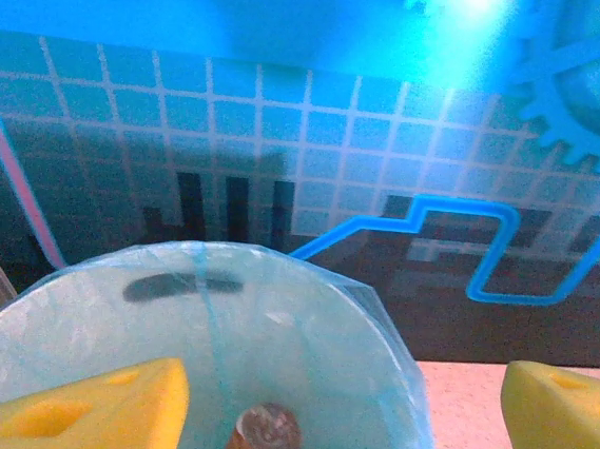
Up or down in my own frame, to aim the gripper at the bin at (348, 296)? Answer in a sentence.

For pointing at the bin at (348, 296), the required vertical shift in the end effector's frame is down.

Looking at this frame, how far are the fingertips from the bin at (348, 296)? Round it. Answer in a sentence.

Distance from the claw tips to the bin at (348, 296) is estimated at 19 centimetres.

